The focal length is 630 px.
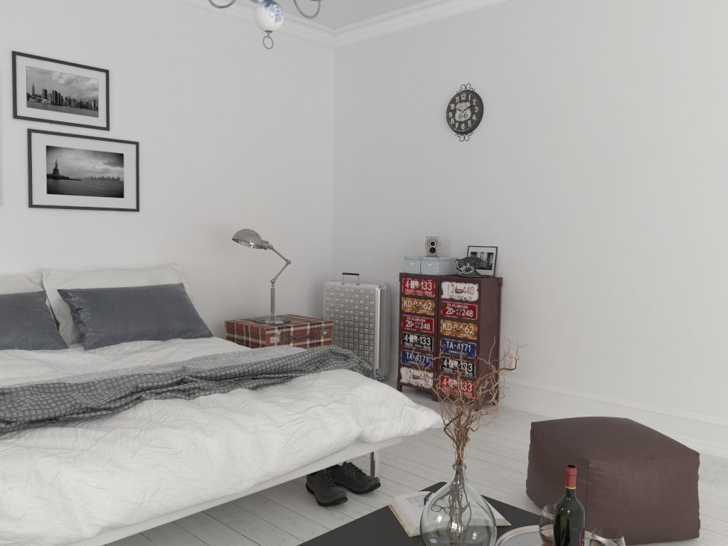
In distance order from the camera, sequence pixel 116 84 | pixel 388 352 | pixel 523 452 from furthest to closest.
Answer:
1. pixel 388 352
2. pixel 116 84
3. pixel 523 452

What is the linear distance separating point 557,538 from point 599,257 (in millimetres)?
2697

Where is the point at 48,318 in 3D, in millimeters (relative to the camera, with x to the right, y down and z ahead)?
(-1752, 251, 3502)

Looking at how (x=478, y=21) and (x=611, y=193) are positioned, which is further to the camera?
(x=478, y=21)

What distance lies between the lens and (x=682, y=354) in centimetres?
373

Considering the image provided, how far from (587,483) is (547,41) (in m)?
3.00

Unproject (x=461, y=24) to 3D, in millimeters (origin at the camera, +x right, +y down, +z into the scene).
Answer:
(735, -1868, 4740)

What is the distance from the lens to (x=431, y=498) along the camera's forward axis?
1765 millimetres

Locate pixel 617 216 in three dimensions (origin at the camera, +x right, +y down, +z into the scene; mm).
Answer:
(1597, -356, 3973)

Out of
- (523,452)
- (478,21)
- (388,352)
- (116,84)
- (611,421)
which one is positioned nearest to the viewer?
(611,421)

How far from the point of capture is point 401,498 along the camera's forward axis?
6.96ft

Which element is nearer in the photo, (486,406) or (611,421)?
(611,421)

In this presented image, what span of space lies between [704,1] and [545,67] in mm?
1000

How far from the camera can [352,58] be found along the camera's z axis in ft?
18.2

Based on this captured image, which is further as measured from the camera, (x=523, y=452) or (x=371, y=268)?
(x=371, y=268)

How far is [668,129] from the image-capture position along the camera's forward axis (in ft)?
12.3

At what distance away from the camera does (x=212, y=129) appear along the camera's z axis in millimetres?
4842

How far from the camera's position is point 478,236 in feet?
15.4

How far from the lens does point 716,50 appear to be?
3554 mm

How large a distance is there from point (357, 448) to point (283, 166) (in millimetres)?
3073

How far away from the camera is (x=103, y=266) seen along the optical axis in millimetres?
4295

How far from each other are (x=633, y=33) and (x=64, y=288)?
12.6 feet

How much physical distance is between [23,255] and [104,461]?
2.39 meters
